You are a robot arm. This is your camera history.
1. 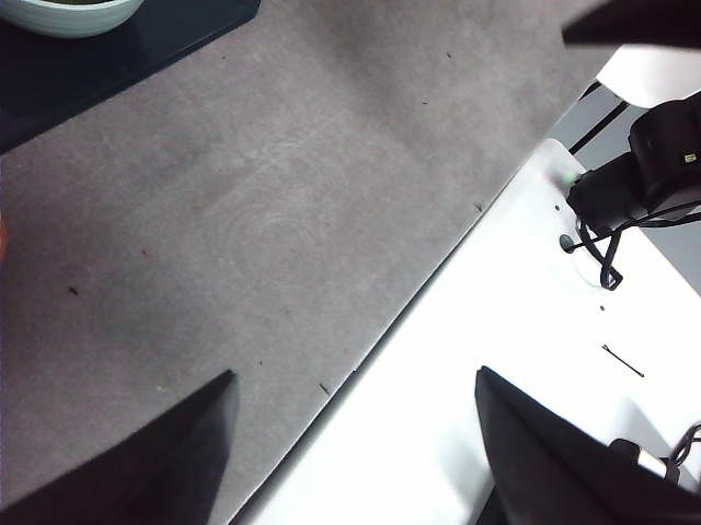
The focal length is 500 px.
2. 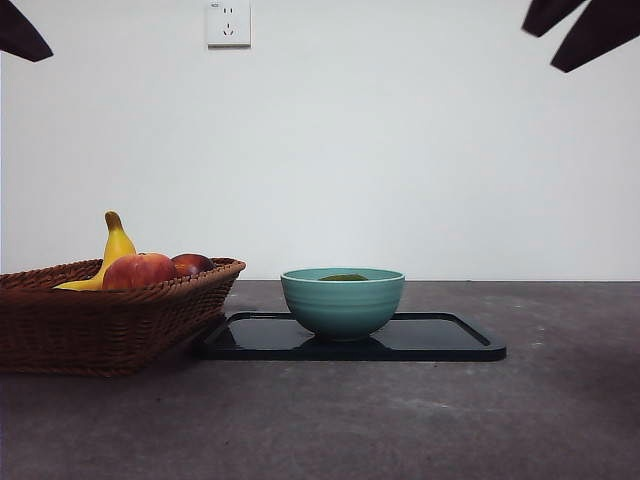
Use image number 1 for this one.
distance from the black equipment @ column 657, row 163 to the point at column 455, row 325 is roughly 201 millimeters
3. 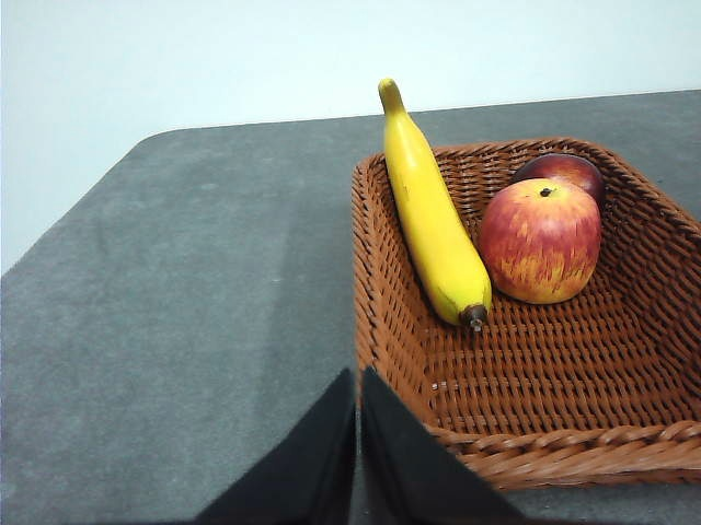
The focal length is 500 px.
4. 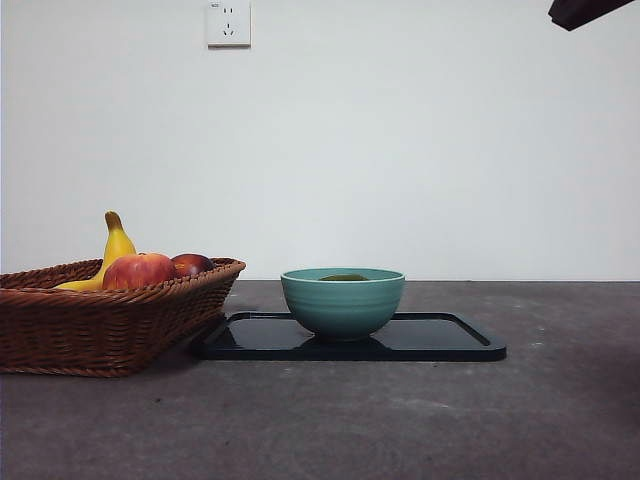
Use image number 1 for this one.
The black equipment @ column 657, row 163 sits 388 millimeters from the camera.
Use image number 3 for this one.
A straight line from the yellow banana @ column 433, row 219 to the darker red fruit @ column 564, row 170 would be 98 millimeters long.
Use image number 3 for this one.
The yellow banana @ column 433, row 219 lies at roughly 316 millimeters from the camera.
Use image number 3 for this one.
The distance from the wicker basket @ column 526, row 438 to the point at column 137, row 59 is 667 millimeters.
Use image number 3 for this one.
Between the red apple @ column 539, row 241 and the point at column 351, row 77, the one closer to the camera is the red apple @ column 539, row 241.
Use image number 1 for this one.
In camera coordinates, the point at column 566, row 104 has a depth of 561 millimeters.
